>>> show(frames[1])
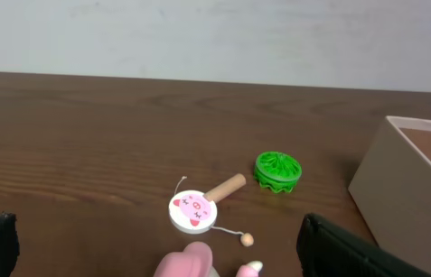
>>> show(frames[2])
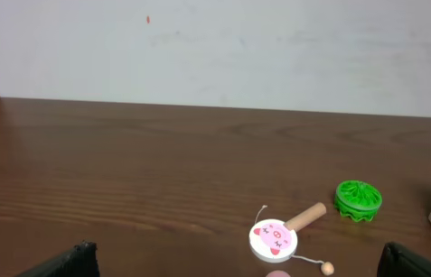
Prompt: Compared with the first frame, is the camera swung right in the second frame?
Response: no

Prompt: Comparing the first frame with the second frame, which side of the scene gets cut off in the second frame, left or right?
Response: right

